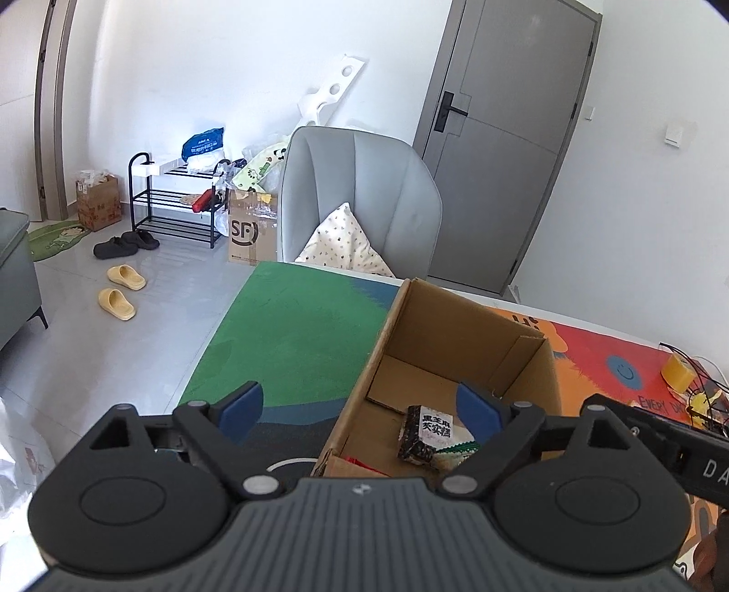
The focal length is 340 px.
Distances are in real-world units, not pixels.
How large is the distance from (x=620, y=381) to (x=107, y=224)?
2.64 metres

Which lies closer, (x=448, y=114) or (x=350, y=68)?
(x=350, y=68)

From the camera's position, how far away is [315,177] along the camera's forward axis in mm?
750

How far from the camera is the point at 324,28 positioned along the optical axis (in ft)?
4.29

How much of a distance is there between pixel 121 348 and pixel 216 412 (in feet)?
4.54

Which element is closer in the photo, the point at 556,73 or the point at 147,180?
the point at 556,73

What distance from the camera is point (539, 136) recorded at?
1.55 metres

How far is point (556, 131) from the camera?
4.976 feet

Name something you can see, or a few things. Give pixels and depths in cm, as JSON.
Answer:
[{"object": "tabletop", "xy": [296, 337], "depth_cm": 36.9}]

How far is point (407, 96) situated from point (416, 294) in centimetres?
161.3

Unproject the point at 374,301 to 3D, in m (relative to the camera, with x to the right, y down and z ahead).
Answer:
(0.020, -0.005, 0.459)

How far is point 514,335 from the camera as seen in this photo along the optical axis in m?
0.31

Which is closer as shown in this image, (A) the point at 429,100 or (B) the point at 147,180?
(A) the point at 429,100

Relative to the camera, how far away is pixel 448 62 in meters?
1.38

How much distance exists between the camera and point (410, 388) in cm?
32.9

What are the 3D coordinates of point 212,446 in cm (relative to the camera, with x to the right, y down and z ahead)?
(-3.5, 3.4, 7.0)

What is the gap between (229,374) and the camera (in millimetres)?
306

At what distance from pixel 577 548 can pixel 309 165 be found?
2.600 ft
